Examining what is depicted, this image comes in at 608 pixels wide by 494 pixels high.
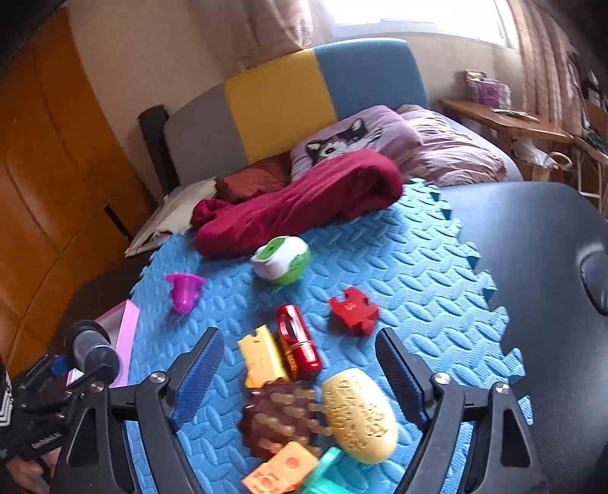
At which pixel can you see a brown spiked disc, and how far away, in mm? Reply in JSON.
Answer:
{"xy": [279, 418], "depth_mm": 122}

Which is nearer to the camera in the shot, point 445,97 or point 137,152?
point 445,97

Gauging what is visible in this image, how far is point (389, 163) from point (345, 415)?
27.0 cm

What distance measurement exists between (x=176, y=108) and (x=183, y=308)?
122.5 centimetres

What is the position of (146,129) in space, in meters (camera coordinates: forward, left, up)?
(0.861, 0.784, 0.698)

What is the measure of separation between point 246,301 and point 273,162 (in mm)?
660

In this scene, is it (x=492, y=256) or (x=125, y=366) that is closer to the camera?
(x=492, y=256)

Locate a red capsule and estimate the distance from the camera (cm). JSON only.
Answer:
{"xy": [298, 346], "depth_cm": 18.0}

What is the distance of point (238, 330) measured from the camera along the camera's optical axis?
0.242 meters

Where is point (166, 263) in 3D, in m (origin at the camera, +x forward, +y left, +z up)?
(0.403, 0.258, 0.002)

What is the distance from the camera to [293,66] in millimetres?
630

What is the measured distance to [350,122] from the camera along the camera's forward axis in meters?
0.631

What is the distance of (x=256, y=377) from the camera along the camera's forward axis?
168 mm

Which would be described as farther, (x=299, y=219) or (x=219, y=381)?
(x=299, y=219)

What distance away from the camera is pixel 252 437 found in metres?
0.112

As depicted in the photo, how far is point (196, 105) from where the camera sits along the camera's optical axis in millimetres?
759

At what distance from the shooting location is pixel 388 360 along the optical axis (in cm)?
9.3

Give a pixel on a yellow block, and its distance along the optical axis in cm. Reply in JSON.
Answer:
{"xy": [260, 357], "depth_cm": 18.0}

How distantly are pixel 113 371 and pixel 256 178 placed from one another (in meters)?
0.599

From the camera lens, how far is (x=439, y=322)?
177 mm
